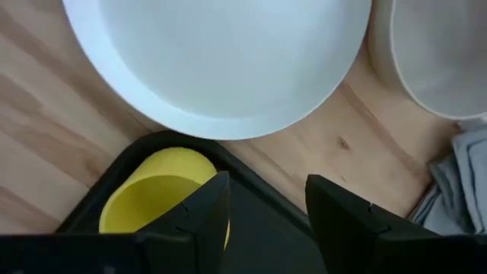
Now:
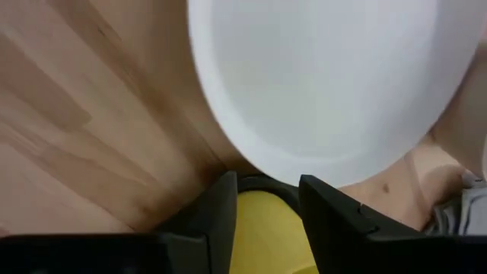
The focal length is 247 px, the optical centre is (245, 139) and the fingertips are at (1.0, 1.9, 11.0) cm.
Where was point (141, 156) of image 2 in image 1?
[82, 128]
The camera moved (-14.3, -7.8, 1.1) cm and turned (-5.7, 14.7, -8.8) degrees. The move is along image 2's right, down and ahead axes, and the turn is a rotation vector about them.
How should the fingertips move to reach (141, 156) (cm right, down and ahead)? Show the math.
Same point in image 1: (82, 128)
Lens distortion: small
Corrected for the turn = (82, 128) rotated by (5.7, -14.7, 8.8) degrees = (-27, 60)
Disparity in x = -27 - 141 = -168 px
Pixels from centre = -27 - 245 = -272 px
Depth = (focal length * move right - pixels from centre * move ahead) / disparity = (247 * (-14.3) - (-272) * 1.1) / (-168) = (-3532.1 - (-299.2)) / (-168) = -3232.9 / (-168) = 19.2 cm
Right of the camera = (x - centre x) * depth / focal length = (141 - 245) * 19.2 / 247 = -8.1 cm
Down from the camera = (y - centre y) * depth / focal length = (156 - 139) * 19.2 / 247 = 1.3 cm
From the fingertips = (right, down, depth) - fingertips = (-8.1, 1.3, 19.2) - (1.0, 1.9, 11.0) = (-9.1, -0.6, 8.2) cm
Between the fingers? no
